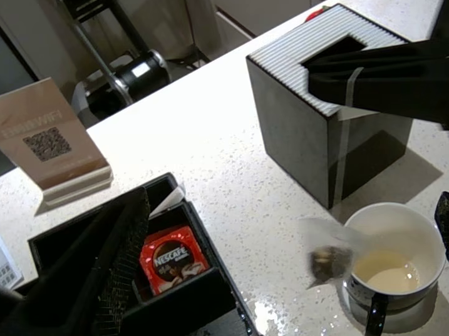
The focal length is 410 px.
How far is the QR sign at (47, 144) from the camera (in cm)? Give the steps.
Actual size ≈ 4.3 cm
Edges: (32, 150), (64, 138)
Apparent size = √((64 − 32)² + (150 − 138)²) = 34 px
Depth = focal length × actual size ÷ apparent size = 410 × 4.3 ÷ 34 = 51.9 cm
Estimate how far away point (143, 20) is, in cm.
156.1
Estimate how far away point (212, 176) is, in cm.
54.7
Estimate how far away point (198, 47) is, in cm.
175.4
